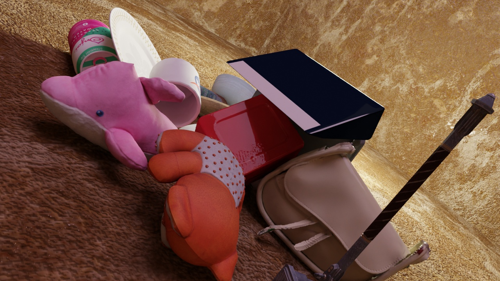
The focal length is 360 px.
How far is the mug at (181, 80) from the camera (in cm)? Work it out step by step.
Endpoints: (177, 58), (177, 127)
True size ≈ 12.3 cm
Apparent size = 127 - 58 = 69 px
Distance from the camera = focal length × true size / apparent size = 360 × 12.3 / 69 = 64.2 cm
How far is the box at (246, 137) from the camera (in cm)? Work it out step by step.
Endpoints: (195, 130), (303, 145)
True size ≈ 19.0 cm
Apparent size = √((303 - 195)² + (145 - 130)²) = 109 px
Distance from the camera = focal length × true size / apparent size = 360 × 19.0 / 109 = 62.8 cm
